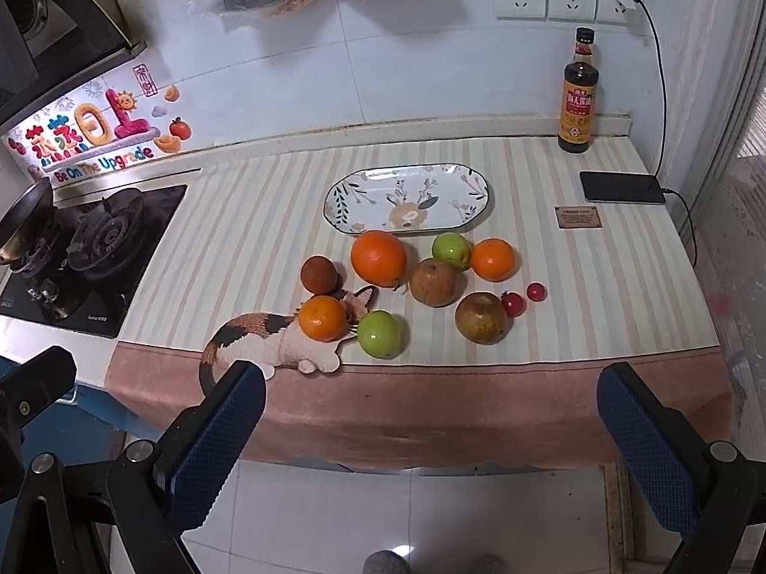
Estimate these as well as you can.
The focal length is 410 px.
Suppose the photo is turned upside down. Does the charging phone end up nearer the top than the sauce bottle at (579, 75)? yes
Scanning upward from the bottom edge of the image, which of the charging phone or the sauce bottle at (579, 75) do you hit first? the charging phone
